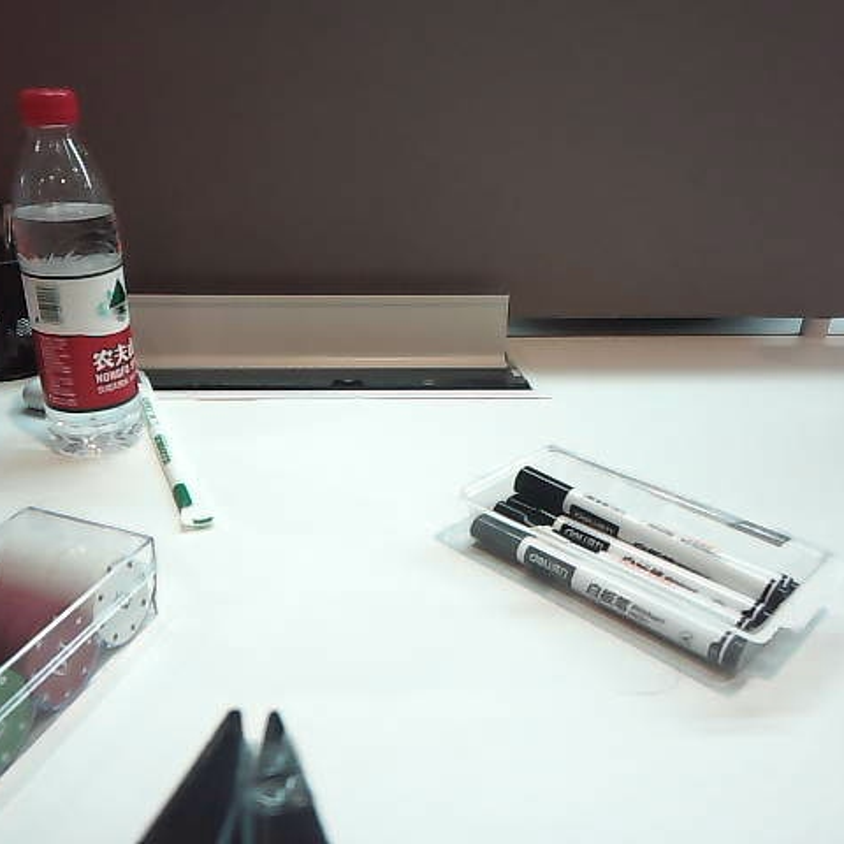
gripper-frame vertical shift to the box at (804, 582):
down by 160 millimeters
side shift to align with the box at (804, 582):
right by 223 millimeters
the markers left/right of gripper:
right
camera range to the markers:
397 millimeters
